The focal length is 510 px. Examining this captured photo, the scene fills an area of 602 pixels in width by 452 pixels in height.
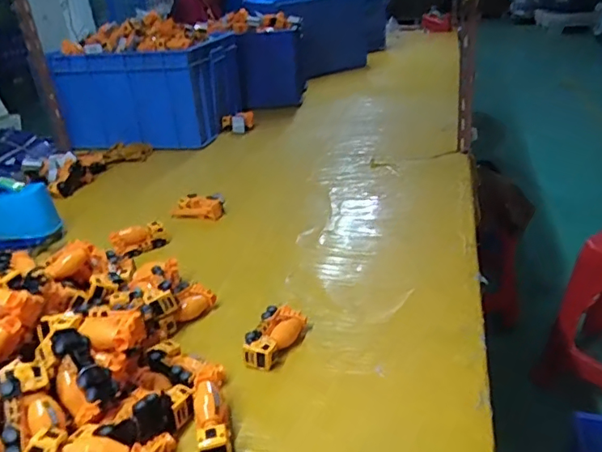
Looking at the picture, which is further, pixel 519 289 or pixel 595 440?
pixel 519 289

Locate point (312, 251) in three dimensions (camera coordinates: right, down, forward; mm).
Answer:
(22, 48, 963)

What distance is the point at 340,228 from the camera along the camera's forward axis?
1.052 metres

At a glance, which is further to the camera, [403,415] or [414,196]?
[414,196]

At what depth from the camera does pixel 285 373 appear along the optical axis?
667 mm

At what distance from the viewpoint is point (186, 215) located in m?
1.139

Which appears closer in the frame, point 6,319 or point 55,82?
point 6,319

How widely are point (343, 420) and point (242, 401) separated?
0.417ft

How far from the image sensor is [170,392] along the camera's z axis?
2.019 feet

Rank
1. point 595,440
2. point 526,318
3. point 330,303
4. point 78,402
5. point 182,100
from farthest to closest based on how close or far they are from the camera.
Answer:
point 526,318 > point 182,100 > point 595,440 > point 330,303 > point 78,402

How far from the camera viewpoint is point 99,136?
1653mm

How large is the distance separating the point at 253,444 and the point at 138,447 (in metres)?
0.141

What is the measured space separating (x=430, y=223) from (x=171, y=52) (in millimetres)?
939

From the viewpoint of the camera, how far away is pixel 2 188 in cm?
107.1

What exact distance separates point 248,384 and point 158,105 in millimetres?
1130

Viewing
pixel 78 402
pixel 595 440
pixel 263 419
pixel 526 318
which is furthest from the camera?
pixel 526 318

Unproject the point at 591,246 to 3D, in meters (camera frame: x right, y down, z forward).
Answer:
(0.730, 0.052, 1.294)

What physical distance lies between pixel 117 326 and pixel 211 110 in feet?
3.937

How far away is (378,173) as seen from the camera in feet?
4.150

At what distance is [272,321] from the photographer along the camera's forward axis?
2.388 ft

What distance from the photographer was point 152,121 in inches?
63.20

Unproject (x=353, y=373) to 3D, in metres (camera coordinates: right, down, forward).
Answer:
(0.068, 0.190, 0.661)

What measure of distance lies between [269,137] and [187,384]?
1.157 meters
